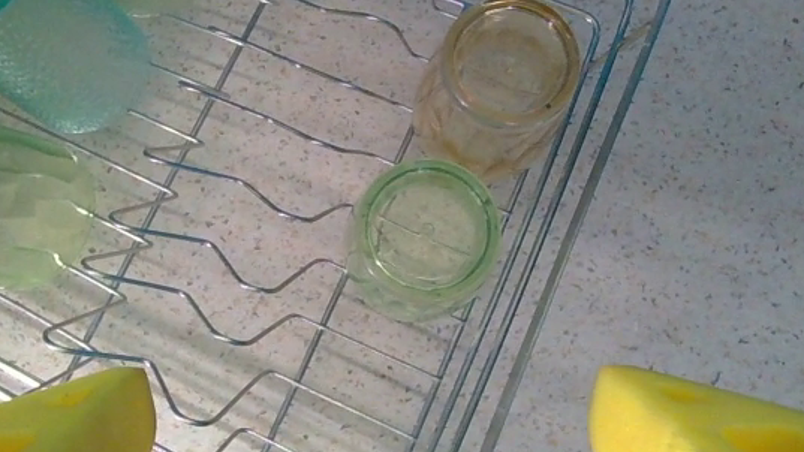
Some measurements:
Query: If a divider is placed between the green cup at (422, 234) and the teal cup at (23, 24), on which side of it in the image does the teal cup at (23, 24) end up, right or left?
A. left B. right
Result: A.
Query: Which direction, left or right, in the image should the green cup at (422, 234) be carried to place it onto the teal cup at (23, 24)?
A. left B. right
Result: A.
